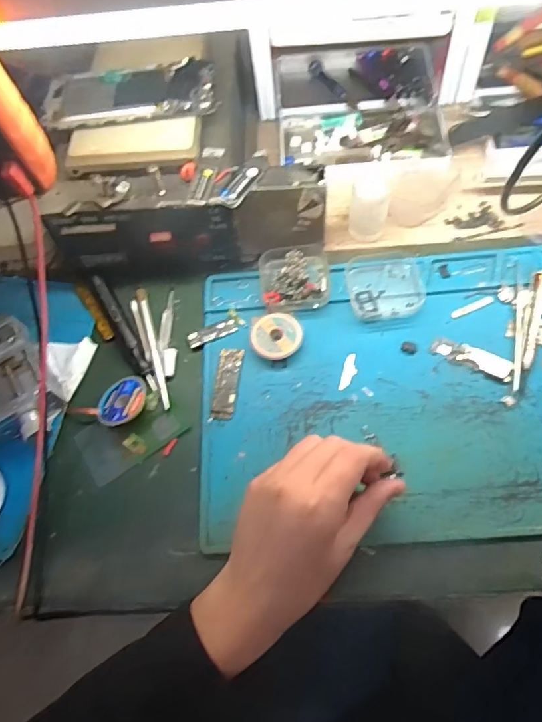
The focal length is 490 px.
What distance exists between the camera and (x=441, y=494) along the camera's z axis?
0.364m

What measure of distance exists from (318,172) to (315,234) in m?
0.056

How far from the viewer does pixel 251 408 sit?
408mm

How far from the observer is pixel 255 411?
0.406m

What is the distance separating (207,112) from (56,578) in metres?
0.390

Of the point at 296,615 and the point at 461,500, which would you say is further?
the point at 461,500

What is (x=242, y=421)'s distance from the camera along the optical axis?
40.5cm

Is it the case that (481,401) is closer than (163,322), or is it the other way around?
(481,401)

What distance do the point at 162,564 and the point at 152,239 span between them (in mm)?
264

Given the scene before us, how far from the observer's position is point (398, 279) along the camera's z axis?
0.446 meters

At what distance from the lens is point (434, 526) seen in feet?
1.157

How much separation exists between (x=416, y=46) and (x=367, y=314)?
0.389m

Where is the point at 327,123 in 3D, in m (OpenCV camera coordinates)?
(0.064, -0.271, 0.554)

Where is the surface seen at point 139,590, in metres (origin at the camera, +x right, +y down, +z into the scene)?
(-0.094, 0.164, 0.356)

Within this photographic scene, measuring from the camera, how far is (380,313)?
430 millimetres

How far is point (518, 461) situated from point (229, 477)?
0.221 metres

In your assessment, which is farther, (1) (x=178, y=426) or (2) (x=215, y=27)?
(2) (x=215, y=27)

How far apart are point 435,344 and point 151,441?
251 mm

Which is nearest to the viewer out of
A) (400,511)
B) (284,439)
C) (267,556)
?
(267,556)

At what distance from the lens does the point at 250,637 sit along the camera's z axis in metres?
0.305

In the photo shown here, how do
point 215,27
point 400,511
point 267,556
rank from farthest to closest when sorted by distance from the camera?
point 215,27, point 400,511, point 267,556

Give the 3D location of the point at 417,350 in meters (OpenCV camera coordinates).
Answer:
(0.126, -0.009, 0.416)

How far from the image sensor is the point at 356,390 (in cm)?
40.6
